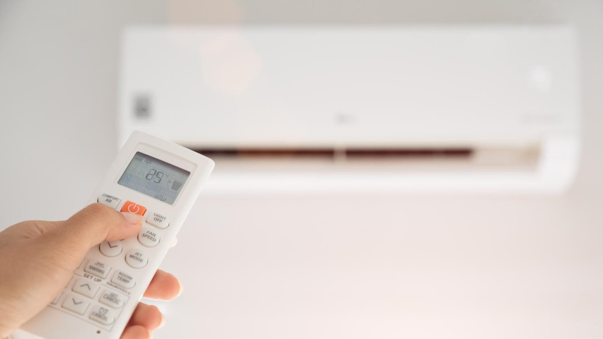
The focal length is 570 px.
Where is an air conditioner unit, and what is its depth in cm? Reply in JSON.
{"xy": [360, 105], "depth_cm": 104.3}
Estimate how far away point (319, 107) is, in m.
1.04
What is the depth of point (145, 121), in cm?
103.3
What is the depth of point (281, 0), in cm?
120.5
